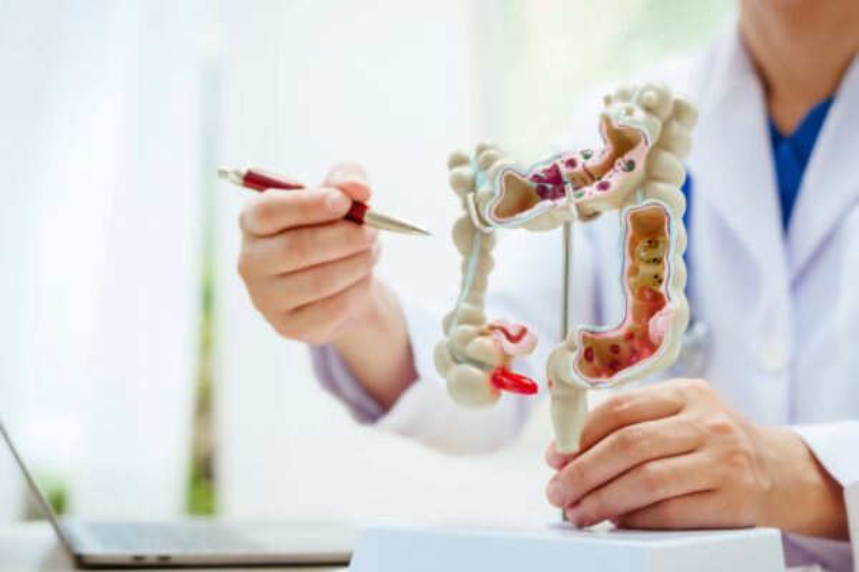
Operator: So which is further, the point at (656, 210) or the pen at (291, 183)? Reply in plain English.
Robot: The pen at (291, 183) is farther.
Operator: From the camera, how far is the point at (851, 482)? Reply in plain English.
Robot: Roughly 0.791 m from the viewpoint.
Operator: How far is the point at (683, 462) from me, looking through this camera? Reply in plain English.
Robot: 0.740 m or so.
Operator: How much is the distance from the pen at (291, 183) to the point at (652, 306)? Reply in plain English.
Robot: Best guess: 0.256 m.
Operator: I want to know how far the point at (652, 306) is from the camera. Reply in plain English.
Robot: Looks like 0.714 m.
